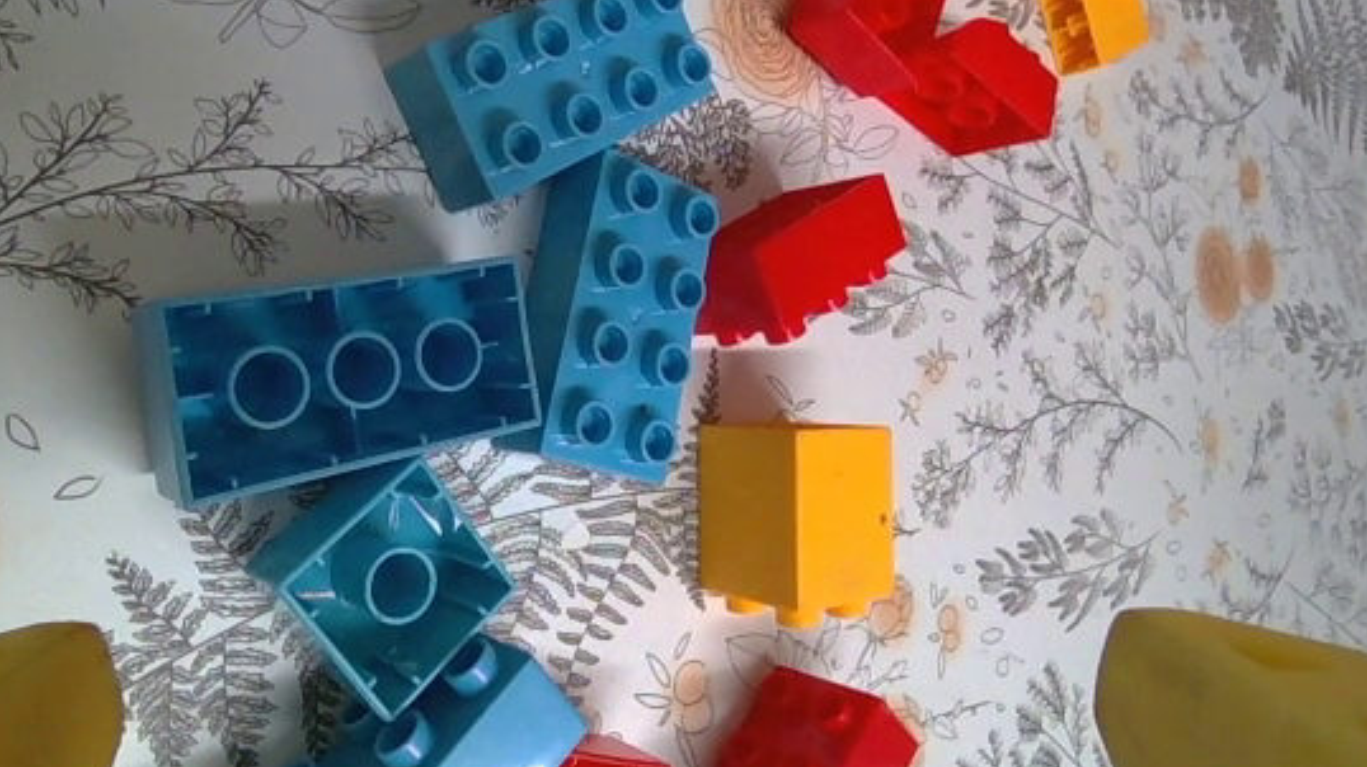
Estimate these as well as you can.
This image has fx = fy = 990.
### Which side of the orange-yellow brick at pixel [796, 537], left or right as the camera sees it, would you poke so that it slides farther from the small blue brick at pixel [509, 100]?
Left

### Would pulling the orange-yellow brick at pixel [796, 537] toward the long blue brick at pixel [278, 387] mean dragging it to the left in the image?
Yes

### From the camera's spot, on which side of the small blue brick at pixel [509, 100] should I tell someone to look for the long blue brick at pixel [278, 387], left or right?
Left

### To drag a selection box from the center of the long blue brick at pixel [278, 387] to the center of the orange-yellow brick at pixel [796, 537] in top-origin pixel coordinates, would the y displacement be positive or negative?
Positive

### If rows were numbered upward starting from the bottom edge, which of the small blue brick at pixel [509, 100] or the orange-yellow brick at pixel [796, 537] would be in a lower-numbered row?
The orange-yellow brick

